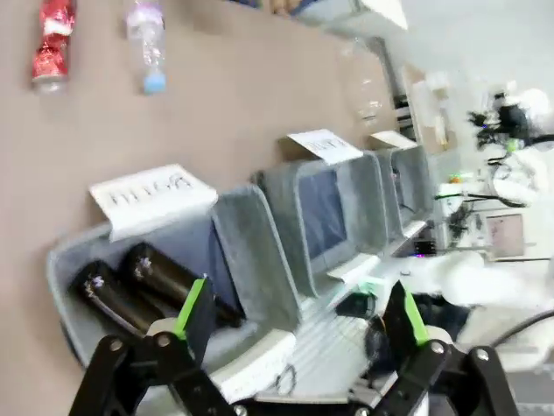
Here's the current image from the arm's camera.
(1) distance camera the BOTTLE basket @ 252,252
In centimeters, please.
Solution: 46.6 centimeters
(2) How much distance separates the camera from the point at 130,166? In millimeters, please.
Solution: 391 millimeters
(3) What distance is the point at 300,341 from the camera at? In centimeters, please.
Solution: 78.3 centimeters
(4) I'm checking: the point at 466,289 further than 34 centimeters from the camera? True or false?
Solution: true
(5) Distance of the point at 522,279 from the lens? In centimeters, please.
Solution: 64.7 centimeters
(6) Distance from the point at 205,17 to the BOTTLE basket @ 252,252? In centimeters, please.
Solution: 41.7 centimeters
